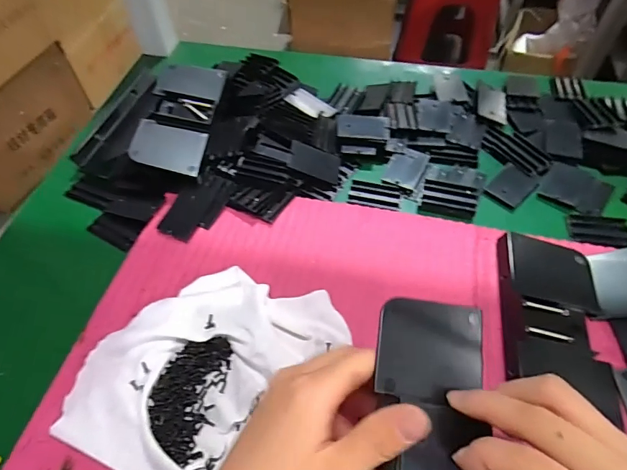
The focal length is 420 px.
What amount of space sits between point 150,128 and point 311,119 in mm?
173

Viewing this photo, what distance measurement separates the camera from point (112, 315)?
13.89 inches

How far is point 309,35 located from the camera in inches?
57.72

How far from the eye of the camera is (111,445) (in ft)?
0.965

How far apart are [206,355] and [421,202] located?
25.1 centimetres

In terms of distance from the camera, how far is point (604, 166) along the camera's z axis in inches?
17.55

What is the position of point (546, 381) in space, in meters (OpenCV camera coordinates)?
(0.121, 0.076, 0.219)

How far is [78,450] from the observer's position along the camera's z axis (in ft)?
0.965

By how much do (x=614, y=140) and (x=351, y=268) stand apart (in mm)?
329

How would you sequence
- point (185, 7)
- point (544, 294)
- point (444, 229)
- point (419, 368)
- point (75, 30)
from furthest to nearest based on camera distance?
point (185, 7) > point (75, 30) > point (444, 229) > point (544, 294) > point (419, 368)

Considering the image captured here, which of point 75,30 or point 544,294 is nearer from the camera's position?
point 544,294

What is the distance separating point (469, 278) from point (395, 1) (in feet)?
4.154

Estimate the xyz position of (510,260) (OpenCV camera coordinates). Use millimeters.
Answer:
(169, 22, 361)

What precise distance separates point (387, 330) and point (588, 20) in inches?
65.74

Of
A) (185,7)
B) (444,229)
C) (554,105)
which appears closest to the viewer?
(444,229)

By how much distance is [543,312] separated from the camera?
0.331 m

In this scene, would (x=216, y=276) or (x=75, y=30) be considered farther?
(x=75, y=30)

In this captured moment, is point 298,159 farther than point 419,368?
Yes

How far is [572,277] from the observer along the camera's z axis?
358mm

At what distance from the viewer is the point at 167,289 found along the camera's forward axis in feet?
1.207

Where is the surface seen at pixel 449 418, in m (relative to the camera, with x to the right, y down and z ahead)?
(0.076, 0.104, 0.238)

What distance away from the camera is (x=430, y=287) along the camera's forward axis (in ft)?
1.210

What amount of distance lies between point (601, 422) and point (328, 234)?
0.251 m
